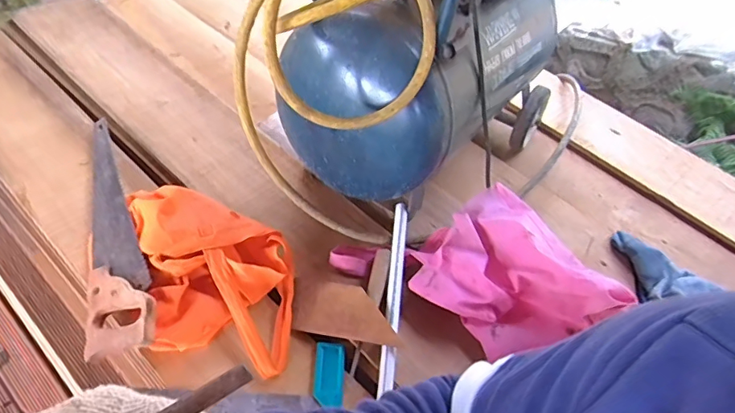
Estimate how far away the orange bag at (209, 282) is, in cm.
73.3
